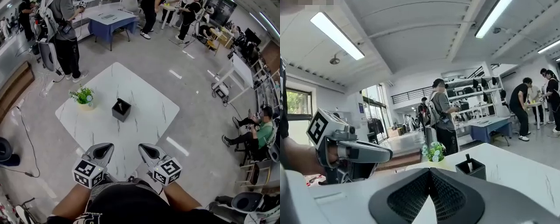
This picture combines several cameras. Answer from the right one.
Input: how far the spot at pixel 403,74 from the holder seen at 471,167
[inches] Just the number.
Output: 122.7
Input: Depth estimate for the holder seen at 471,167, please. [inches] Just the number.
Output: 12.4
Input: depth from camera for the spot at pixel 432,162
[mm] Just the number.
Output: 501
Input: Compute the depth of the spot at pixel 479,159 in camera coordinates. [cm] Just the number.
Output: 47.1
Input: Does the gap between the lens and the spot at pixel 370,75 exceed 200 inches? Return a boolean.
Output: False
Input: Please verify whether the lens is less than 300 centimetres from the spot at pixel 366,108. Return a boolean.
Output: False
